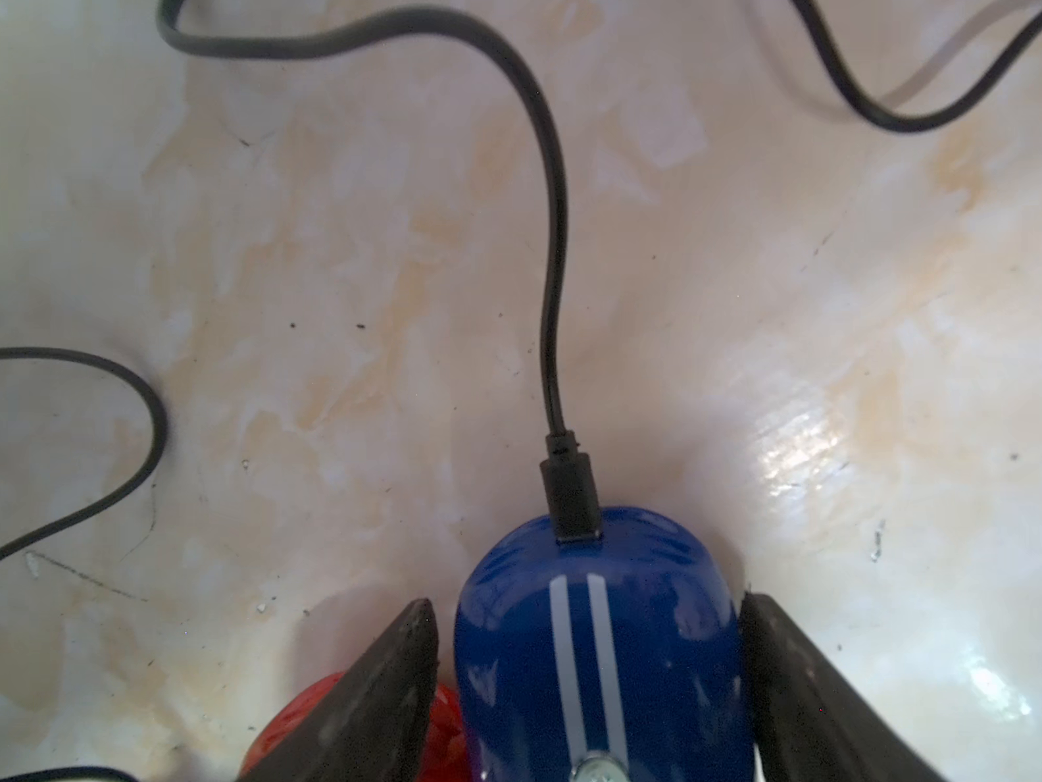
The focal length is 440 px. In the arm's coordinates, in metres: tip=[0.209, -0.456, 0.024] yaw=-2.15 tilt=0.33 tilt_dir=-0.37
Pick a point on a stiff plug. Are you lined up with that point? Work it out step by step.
Stiff plug: at (570, 492)
Going straight down, the gripper lands at: (579, 630)
Offset right in the picture ≈ -0.001 m
Offset up in the picture ≈ 0.031 m
Picture right, in the arm's axes = (cos(yaw), sin(yaw)) = (cos(-2.15), sin(-2.15)) = (-0.547, -0.837)
Picture up, in the arm's axes = (-sin(yaw), cos(yaw)) = (0.837, -0.547)
Move = offset right × picture right + offset up × picture up = -0.001 × (-0.547, -0.837) + 0.031 × (0.837, -0.547) = (0.026, -0.016) m
Goal = tip + move = (0.209, -0.456) + (0.026, -0.016) = (0.235, -0.472) m
Distance to move = √(0.026² + (-0.016)²) = 0.031 m
Lined up (within 0.02 m)? 0.031 ≥ 0.02, so no
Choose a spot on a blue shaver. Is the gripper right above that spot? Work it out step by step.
Blue shaver: at (656, 657)
Going straight down, the gripper lands at: (579, 630)
Offset right in the picture ≈ 0.015 m
Offset up in the picture ≈ 0.008 m (as if seen from straight overhead; perspective puts the point's pixel below the landing spot)
Picture right, in the arm's axes = (cos(yaw), sin(yaw)) = (cos(-2.15), sin(-2.15)) = (-0.547, -0.837)
Picture up, in the arm's axes = (-sin(yaw), cos(yaw)) = (0.837, -0.547)
Move = offset right × picture right + offset up × picture up = 0.015 × (-0.547, -0.837) + 0.008 × (0.837, -0.547) = (-0.002, -0.017) m
Goal = tip + move = (0.209, -0.456) + (-0.002, -0.017) = (0.207, -0.473) m
Distance to move = √((-0.002)² + (-0.017)²) = 0.017 m
Lined up (within 0.02 m)? 0.017 < 0.02, so yes
